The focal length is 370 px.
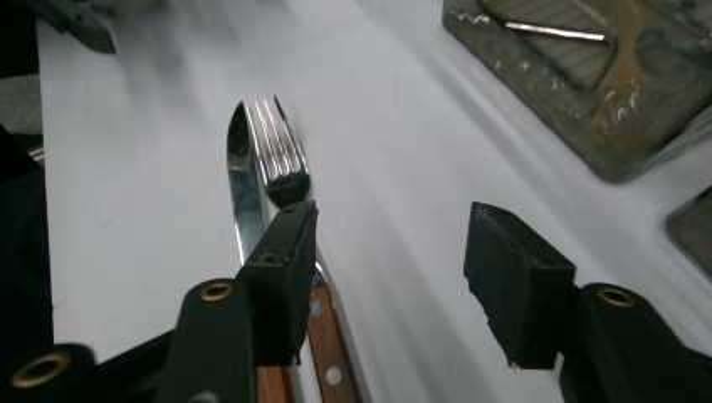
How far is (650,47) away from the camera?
12.4cm

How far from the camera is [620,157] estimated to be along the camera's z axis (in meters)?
0.158

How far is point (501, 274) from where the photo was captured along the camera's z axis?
8.1 centimetres

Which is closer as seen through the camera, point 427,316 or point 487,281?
point 487,281

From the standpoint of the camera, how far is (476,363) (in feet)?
0.462

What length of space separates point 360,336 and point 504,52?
15.9cm

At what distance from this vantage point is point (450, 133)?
0.637ft

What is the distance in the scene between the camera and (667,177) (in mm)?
168

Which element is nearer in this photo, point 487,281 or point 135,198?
point 487,281

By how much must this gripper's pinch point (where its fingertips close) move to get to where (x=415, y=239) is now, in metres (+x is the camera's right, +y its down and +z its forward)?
(0.019, 0.011, 0.056)

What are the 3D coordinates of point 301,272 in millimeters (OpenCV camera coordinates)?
(-12, 16, 82)

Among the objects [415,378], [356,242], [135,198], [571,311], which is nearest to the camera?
[571,311]

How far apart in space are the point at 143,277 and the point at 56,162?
11.1 cm

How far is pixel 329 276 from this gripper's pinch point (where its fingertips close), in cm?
6.2

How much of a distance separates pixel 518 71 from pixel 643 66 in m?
0.065

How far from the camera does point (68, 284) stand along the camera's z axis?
18.0 cm

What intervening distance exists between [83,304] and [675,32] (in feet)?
0.854

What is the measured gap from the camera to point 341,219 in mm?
178

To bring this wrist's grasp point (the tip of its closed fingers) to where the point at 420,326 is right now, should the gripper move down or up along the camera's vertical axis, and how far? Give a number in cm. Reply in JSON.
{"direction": "down", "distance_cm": 4.5}

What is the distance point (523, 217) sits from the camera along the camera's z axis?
167mm

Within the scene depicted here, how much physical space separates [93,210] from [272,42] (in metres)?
0.152

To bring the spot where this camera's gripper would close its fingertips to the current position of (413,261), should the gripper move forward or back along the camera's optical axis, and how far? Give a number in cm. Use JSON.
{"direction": "forward", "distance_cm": 5.1}

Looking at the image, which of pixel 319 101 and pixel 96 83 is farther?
pixel 96 83

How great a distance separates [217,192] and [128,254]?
5.3cm

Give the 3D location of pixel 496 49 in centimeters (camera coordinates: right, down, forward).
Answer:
(7.6, -8.2, 19.6)

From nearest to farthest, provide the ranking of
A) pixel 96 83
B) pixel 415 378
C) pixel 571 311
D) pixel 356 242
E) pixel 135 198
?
1. pixel 571 311
2. pixel 415 378
3. pixel 356 242
4. pixel 135 198
5. pixel 96 83

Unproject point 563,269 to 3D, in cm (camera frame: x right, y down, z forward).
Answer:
(3.9, 1.3, 6.8)
